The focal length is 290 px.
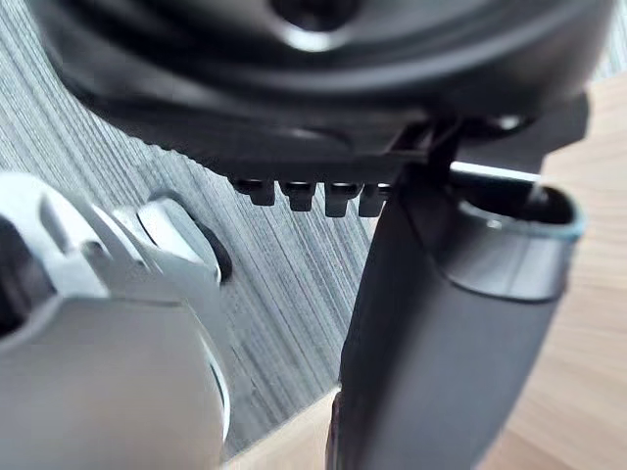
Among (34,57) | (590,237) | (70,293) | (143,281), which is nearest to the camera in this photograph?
(70,293)

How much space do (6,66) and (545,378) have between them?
853 mm

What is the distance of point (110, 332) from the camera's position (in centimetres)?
10.4

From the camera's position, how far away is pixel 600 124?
237 millimetres

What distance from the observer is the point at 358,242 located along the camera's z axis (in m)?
0.668

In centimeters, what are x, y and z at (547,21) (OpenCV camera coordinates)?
(2.6, -2.7, 3.4)

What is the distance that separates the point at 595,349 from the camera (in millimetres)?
284

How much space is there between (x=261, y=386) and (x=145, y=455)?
0.545m

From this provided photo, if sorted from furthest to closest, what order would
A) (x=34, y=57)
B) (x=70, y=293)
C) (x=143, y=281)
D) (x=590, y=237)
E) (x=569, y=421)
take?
(x=34, y=57)
(x=569, y=421)
(x=590, y=237)
(x=143, y=281)
(x=70, y=293)

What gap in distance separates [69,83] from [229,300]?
22.13 inches

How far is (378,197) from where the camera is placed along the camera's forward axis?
102 millimetres

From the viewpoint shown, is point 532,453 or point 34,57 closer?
point 532,453

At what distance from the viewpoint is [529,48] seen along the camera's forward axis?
35 mm

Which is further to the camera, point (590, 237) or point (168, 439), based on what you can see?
point (590, 237)

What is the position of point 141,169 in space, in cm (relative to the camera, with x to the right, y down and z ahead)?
(-31.6, -13.6, 50.3)

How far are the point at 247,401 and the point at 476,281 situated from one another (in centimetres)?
65.7

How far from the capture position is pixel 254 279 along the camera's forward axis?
589 mm

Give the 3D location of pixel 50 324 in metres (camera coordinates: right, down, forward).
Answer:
(-0.083, 0.023, 0.087)

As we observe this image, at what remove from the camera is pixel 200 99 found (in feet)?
0.140

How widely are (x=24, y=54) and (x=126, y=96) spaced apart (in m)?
0.635

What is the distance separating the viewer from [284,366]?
0.622 m

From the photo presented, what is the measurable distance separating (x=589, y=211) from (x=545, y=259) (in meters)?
0.304

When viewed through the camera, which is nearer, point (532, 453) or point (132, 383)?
point (132, 383)
